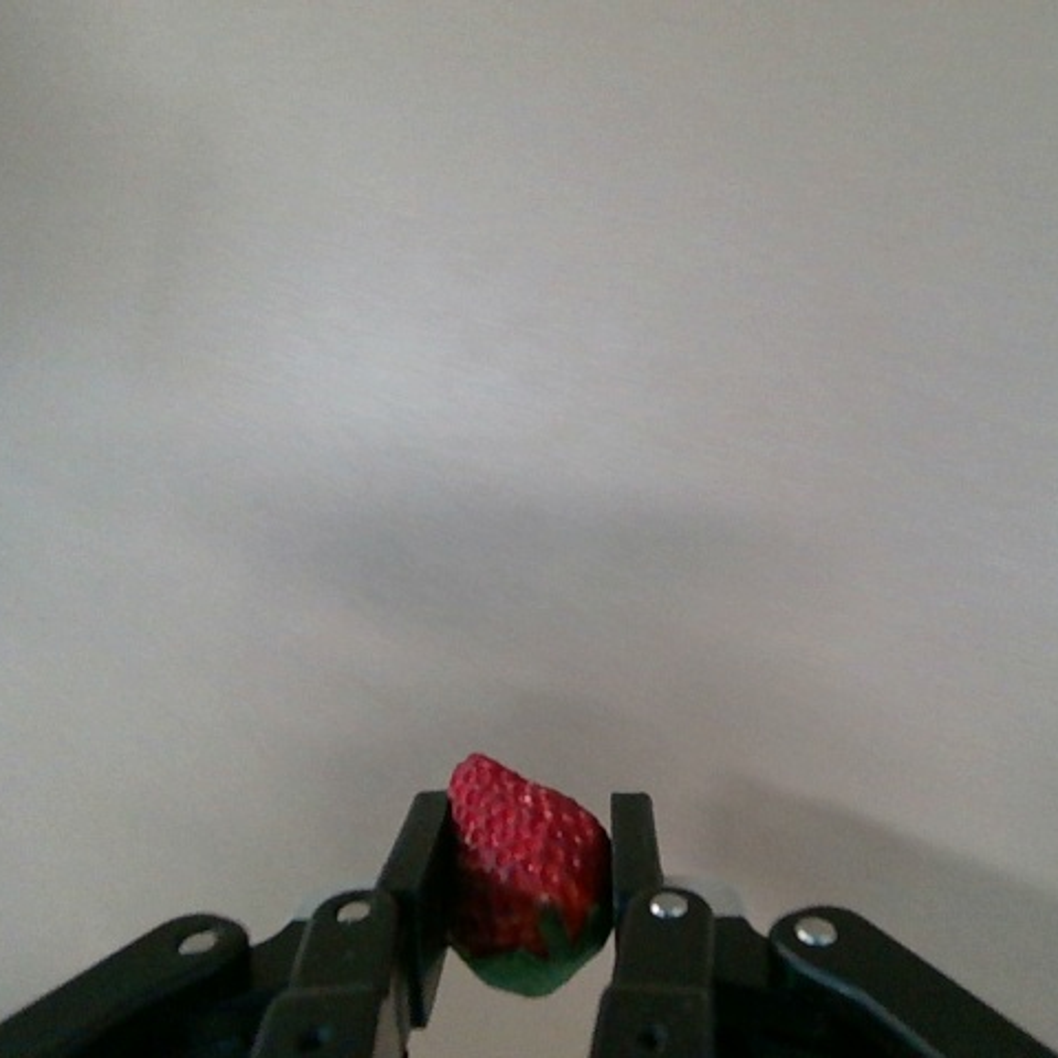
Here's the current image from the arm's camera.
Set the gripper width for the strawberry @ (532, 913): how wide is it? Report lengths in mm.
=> 24 mm
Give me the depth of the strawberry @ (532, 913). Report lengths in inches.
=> 5.1 in
